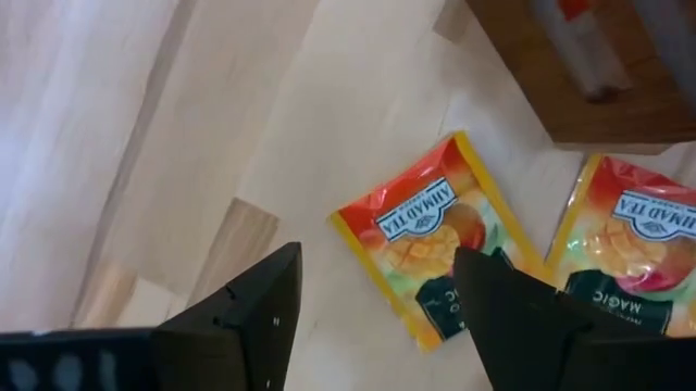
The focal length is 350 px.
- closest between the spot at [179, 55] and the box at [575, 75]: the box at [575, 75]
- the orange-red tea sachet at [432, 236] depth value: 0.15 metres
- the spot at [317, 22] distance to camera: 0.14 metres
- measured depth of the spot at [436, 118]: 0.14 metres
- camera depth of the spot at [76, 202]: 0.15 metres
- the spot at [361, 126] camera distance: 0.14 metres
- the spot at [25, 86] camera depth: 0.14 metres
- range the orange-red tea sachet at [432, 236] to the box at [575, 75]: 0.08 metres
